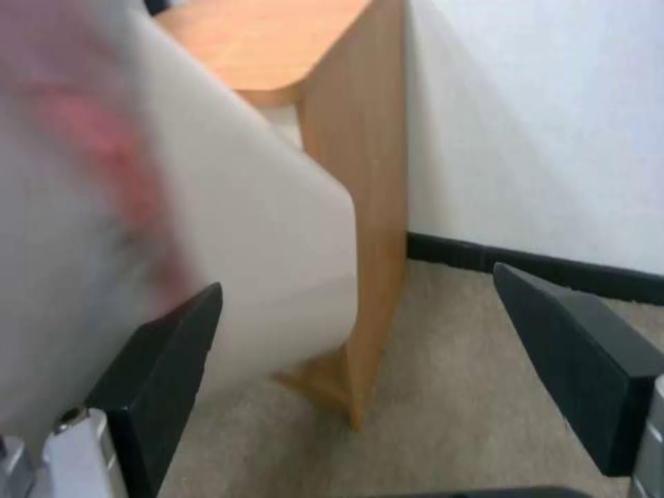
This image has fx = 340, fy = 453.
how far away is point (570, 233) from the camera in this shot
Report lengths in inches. Approximately 23.4 in.
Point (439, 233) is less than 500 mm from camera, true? No
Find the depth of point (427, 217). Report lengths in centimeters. The camera is 70.2 cm from point (427, 217).
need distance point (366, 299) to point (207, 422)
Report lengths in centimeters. 34.0 cm
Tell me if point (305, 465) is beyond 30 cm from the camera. Yes
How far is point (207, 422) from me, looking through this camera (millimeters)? 599 mm.
